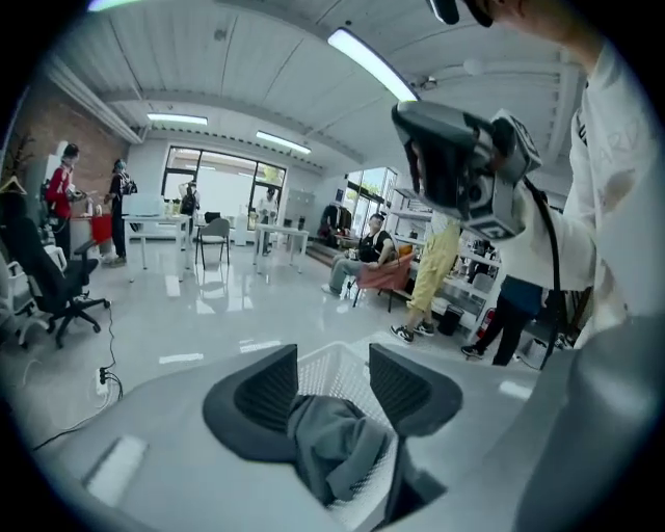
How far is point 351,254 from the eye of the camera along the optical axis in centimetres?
207.6

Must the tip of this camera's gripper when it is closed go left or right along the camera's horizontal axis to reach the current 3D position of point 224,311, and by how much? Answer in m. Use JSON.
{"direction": "left", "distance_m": 1.087}

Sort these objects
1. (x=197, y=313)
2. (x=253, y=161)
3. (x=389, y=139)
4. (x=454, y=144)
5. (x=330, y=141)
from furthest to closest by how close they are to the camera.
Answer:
(x=253, y=161)
(x=330, y=141)
(x=389, y=139)
(x=197, y=313)
(x=454, y=144)

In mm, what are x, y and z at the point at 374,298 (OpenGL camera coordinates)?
(629, -518, -2453)

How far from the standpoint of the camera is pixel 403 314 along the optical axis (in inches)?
82.80

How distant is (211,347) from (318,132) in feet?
12.630

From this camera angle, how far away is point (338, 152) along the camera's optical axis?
10.085 feet

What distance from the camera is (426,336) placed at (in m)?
1.649

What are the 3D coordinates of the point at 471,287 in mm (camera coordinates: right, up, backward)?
(1807, -275, -1693)

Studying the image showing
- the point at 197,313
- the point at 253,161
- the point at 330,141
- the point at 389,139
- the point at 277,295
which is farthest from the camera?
the point at 253,161

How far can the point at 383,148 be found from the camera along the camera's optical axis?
2802 millimetres

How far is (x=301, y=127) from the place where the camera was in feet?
7.964

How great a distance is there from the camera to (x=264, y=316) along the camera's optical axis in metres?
1.421

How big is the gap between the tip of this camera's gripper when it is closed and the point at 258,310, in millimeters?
1645

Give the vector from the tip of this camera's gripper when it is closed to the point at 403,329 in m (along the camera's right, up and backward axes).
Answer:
(0.742, -0.645, -1.467)

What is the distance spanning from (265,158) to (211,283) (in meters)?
3.938

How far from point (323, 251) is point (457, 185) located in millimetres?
4905

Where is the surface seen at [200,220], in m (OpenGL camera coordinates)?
(-3.765, 1.280, -3.452)

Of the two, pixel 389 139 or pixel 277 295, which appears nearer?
pixel 277 295

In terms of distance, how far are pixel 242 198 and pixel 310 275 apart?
3385mm

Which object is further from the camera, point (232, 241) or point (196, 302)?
point (232, 241)

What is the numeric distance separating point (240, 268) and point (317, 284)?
1334 mm

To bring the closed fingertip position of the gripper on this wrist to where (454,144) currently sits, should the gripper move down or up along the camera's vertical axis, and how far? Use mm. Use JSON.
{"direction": "up", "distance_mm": 171}

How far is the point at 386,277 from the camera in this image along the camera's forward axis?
1.931m

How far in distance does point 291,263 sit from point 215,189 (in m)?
3.257

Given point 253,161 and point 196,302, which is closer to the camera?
point 196,302

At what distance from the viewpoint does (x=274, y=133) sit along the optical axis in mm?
2733
